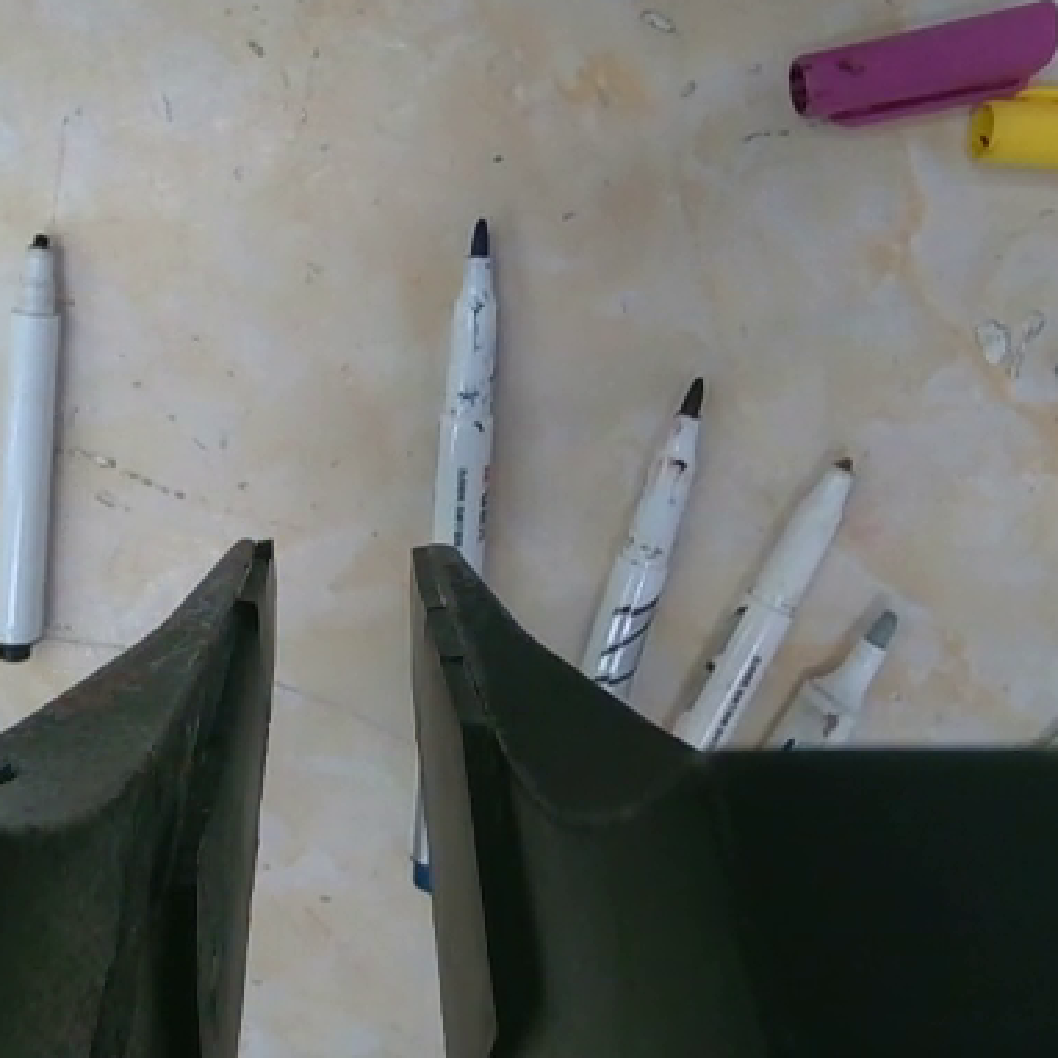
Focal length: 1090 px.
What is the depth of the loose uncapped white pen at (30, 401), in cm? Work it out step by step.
Actual size ≈ 8.7 cm
Endpoints: (16, 661), (40, 238)
Apparent size = √((40 − 16)² + (661 − 238)²) = 424 px
Distance = focal length × actual size ÷ apparent size = 1090 × 8.7 ÷ 424 = 22.4 cm
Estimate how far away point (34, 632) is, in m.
0.224
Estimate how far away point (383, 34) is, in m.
0.195
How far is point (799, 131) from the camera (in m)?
0.194
